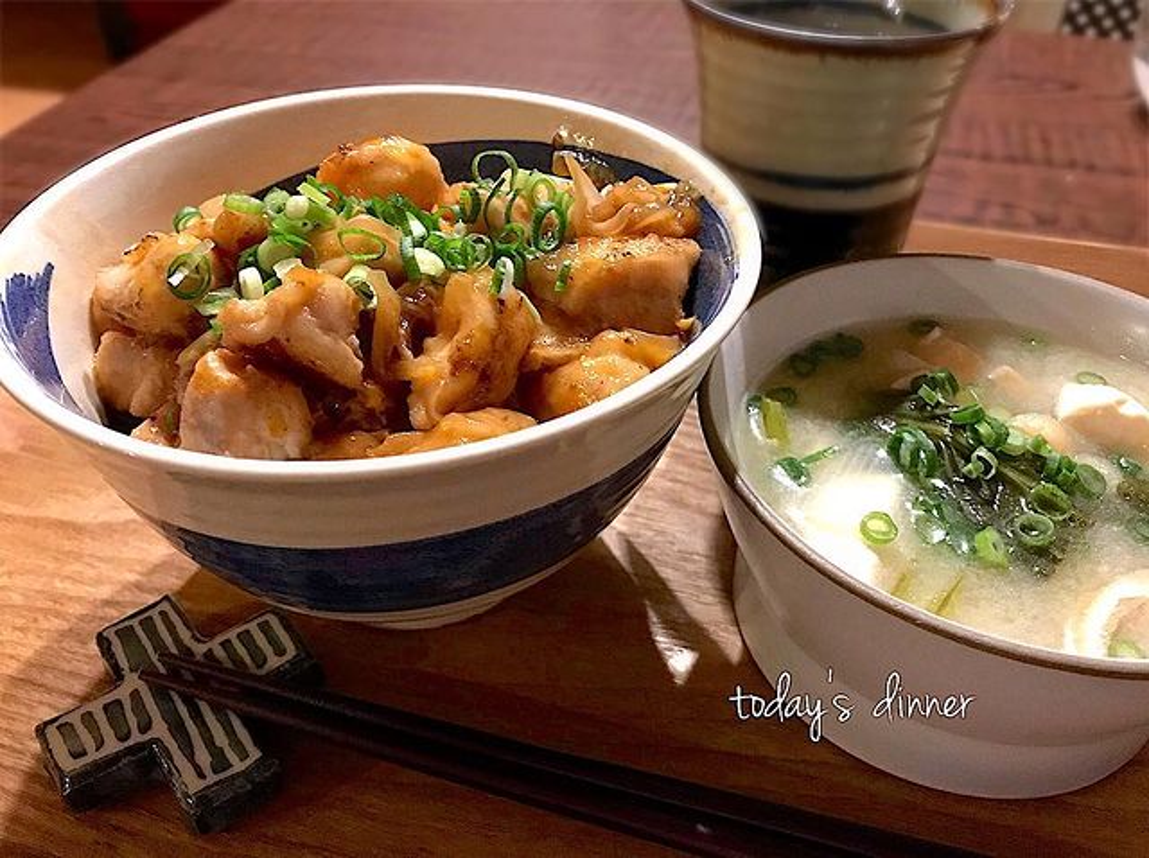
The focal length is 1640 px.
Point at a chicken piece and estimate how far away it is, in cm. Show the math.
Location: (618, 282)
Edges: (530, 282), (688, 280)
Size in the image = √((688 - 530)² + (282 - 280)²) = 158 px
True size ≈ 3.2 cm
Depth = focal length · true size / size in the image = 1640 · 3.2 / 158 = 33.2 cm
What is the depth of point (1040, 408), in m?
0.374
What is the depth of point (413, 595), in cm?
30.4
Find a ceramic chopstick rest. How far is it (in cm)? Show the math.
Location: (169, 718)
Edges: (54, 779), (302, 647)
Size in the image = √((302 - 54)² + (779 - 647)²) = 281 px
True size ≈ 5.2 cm
Depth = focal length · true size / size in the image = 1640 · 5.2 / 281 = 30.3 cm
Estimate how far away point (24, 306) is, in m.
0.310
